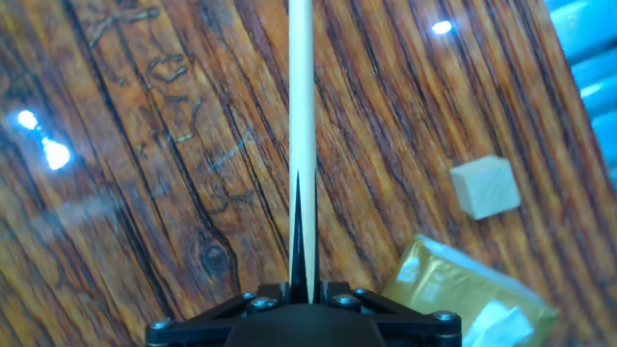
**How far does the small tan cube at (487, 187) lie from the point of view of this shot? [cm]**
Approximately 28.1 centimeters.

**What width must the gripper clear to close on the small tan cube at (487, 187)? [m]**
It's about 0.040 meters across.

